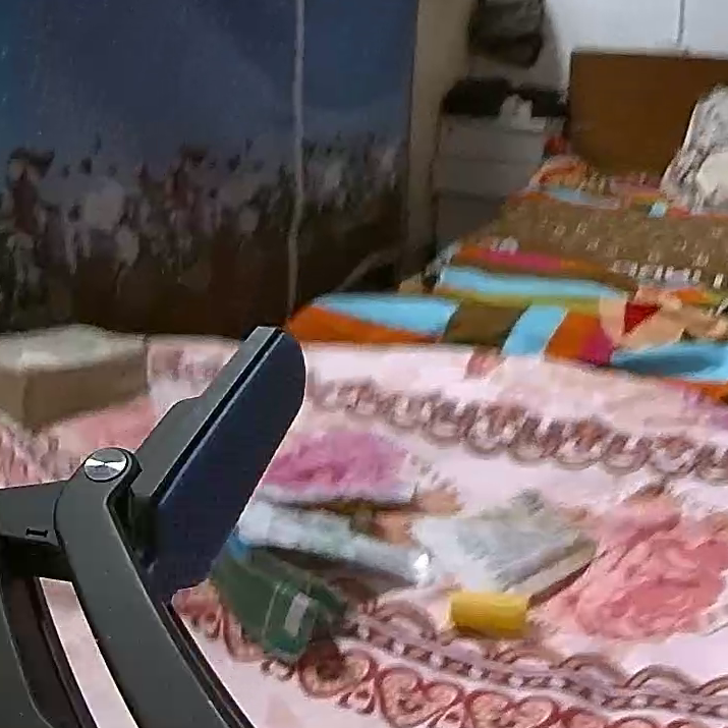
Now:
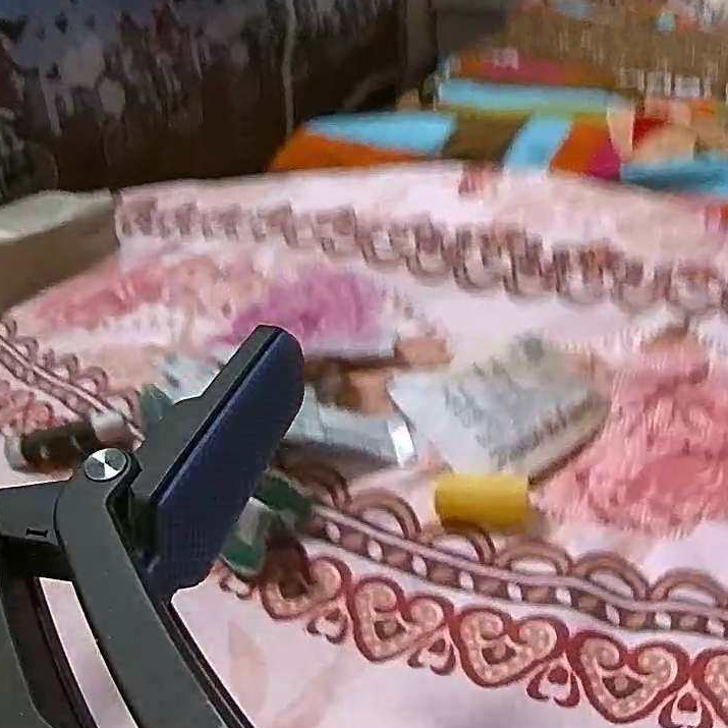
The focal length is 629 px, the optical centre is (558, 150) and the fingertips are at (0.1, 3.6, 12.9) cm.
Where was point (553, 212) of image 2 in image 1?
[549, 392]
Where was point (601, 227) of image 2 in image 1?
[591, 405]
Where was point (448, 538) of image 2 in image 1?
[461, 640]
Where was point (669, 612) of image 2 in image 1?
[644, 696]
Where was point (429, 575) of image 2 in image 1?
[444, 667]
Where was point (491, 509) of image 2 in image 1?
[496, 619]
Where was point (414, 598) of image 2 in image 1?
[432, 683]
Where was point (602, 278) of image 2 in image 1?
[591, 446]
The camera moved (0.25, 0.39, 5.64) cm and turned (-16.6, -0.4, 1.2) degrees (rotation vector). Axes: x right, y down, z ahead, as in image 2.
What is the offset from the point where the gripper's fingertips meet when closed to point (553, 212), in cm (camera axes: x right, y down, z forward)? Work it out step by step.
Match in image 1: (549, 392)
Lens distortion: too large to triangulate
Estimated depth ~ 33.2 cm
Right of the camera = (x - centre x) * depth / focal length = (553 - 558) * 33.2 / 629 = -0.3 cm
Down from the camera = (y - centre y) * depth / focal length = (212 - 150) * 33.2 / 629 = 3.3 cm
Offset = (right, down, depth) - fingertips = (-0.3, 3.3, 33.2) - (0.1, 3.6, 12.9) = (-0.4, -0.3, 20.3) cm
Would closing now pinch that exact spot? no
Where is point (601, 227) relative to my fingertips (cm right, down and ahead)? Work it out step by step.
Match in image 1: (591, 405)
Lens distortion: too large to triangulate
Estimated depth ~ 32.5 cm
Right of the camera = (x - centre x) * depth / focal length = (601 - 558) * 32.5 / 629 = 2.2 cm
Down from the camera = (y - centre y) * depth / focal length = (227 - 150) * 32.5 / 629 = 4.0 cm
Offset = (right, down, depth) - fingertips = (2.2, 4.0, 32.5) - (0.1, 3.6, 12.9) = (2.1, 0.4, 19.6) cm
Would closing now pinch that exact spot? no
